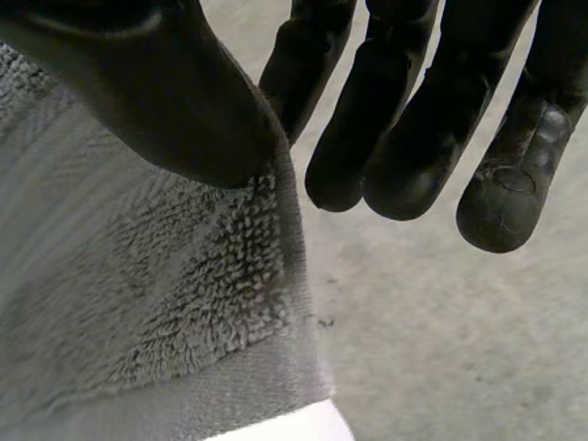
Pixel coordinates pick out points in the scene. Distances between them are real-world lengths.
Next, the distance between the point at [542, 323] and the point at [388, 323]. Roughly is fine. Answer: Roughly 21cm in a straight line.
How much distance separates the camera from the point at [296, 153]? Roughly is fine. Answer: Maybe 73cm.
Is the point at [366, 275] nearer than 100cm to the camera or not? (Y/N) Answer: Y
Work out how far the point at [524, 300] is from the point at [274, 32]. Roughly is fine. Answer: The distance is about 50cm.
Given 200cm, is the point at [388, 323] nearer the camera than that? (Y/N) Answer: Y
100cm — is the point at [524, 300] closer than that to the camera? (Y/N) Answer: Y
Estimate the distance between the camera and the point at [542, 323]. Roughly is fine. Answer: Depth: 67cm.
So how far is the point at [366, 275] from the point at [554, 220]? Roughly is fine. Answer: It comes to 26cm.
